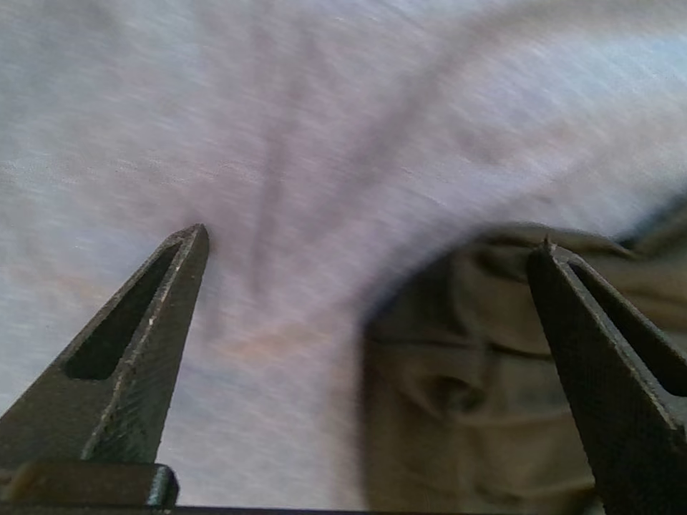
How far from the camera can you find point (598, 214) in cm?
14.5

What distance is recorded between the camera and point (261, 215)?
0.389 ft

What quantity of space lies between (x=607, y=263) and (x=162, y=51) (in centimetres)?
11.9

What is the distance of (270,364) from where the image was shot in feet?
0.410

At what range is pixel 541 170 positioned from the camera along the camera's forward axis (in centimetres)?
13.9

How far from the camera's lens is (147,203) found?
112 millimetres

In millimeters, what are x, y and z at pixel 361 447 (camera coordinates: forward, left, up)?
(135, -5, -56)

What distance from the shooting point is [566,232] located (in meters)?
0.137

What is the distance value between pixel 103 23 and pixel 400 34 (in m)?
0.073

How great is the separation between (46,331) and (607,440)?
0.121m

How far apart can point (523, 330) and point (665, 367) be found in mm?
37

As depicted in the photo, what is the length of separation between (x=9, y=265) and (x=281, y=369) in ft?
0.233

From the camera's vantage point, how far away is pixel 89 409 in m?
0.051

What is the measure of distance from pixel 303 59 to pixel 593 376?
3.75 inches

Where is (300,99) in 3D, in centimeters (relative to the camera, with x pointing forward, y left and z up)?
(11.8, 1.1, 4.0)

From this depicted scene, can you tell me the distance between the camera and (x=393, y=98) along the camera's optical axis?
124mm

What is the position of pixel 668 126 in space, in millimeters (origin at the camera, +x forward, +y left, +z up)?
(148, -102, 41)

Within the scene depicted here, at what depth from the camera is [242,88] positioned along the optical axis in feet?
0.373

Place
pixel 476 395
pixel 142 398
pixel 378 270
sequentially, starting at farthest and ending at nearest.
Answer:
pixel 378 270, pixel 476 395, pixel 142 398

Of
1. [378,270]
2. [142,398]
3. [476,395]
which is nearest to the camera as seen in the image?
[142,398]

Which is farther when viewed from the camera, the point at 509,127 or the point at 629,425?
the point at 509,127

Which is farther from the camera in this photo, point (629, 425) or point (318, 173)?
point (318, 173)

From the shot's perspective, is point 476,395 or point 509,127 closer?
point 476,395
